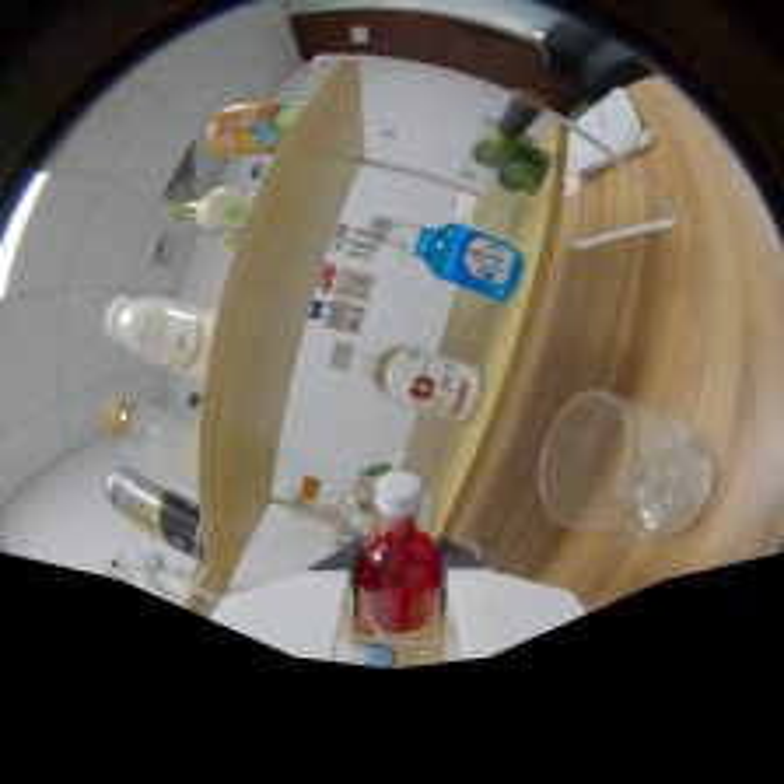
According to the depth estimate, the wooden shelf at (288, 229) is one hundred eighty-eight millimetres from the camera.
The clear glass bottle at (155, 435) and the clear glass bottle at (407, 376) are two hundred five millimetres apart.
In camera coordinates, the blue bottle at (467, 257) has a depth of one hundred sixty-four millimetres.
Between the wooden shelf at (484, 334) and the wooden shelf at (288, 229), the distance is one hundred sixty-two millimetres.
